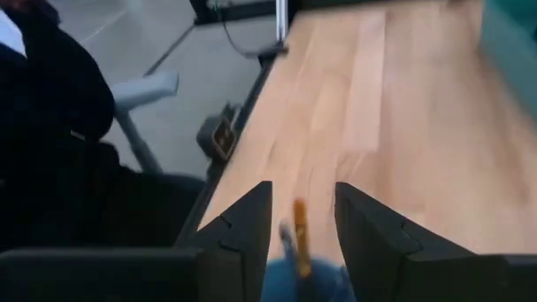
gap fingertips the teal bin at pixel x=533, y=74 = 12.7in
